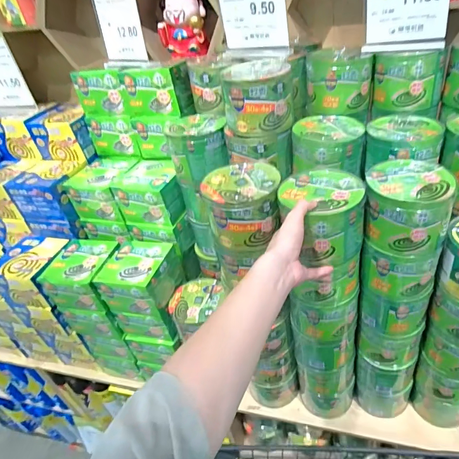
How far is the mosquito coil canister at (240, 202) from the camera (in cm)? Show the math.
Edge pixels: (242, 163), (241, 253)
Physical size ~ 15.7 cm
Apparent size = sqrt((242 - 241)**2 + (253 - 163)**2) = 90 px
Focal length ~ 350 px
Distance from the camera = focal length * physical size / apparent size = 350 * 15.7 / 90 = 61.1 cm
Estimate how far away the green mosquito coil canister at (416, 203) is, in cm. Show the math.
Edge pixels: (412, 159), (412, 257)
Physical size ~ 16.0 cm
Apparent size = 257 - 159 = 98 px
Distance from the camera = focal length * physical size / apparent size = 350 * 16.0 / 98 = 57.1 cm
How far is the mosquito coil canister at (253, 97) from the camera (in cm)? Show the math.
Edge pixels: (257, 59), (257, 136)
Physical size ~ 14.9 cm
Apparent size = 136 - 59 = 77 px
Distance from the camera = focal length * physical size / apparent size = 350 * 14.9 / 77 = 67.7 cm
